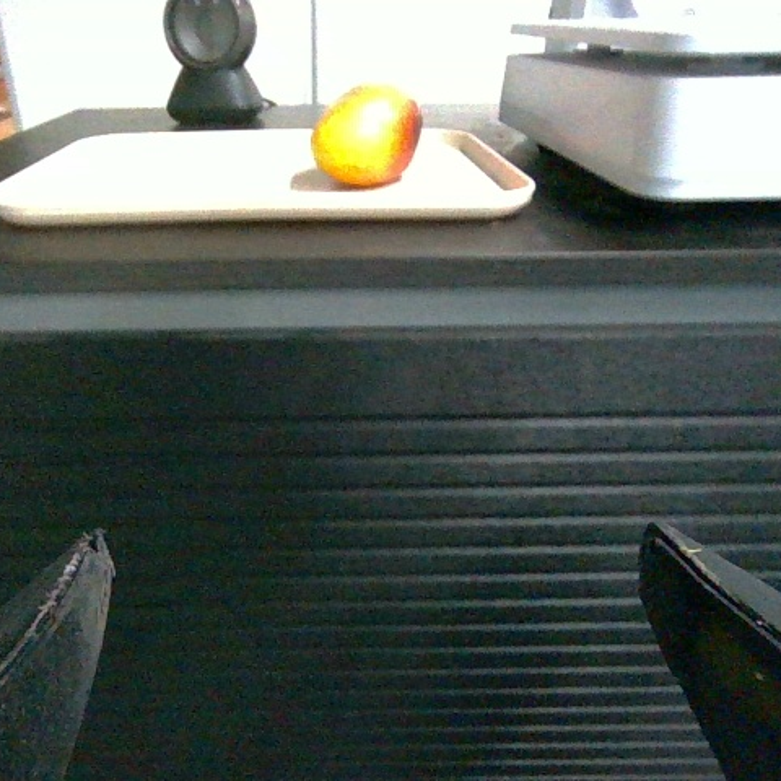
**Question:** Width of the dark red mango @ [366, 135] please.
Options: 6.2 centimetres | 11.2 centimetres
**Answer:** 6.2 centimetres

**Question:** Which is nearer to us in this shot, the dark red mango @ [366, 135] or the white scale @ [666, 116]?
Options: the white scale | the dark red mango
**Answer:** the white scale

